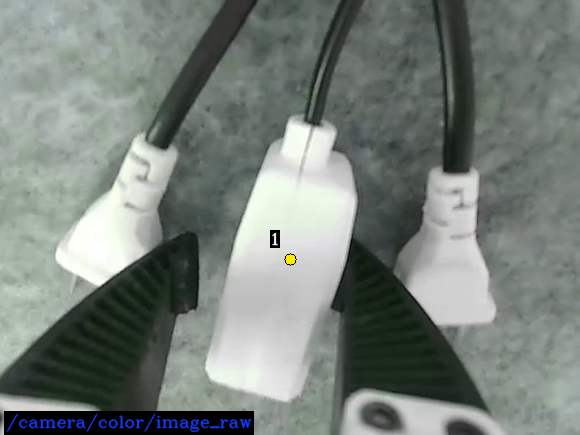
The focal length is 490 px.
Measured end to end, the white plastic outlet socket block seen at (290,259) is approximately six centimetres.
